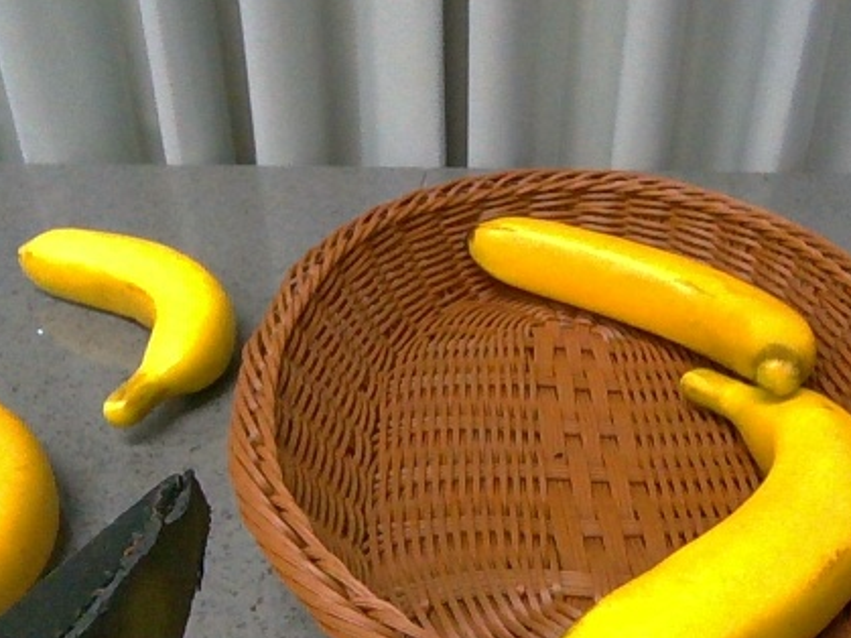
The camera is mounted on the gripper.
Query: Looking at this photo directly, which side of the picture is the bent banana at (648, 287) on, left or right?
Result: right
Query: If this picture were projected onto a screen, which side would the bent banana be on for the audience in front: right or left?
Result: right
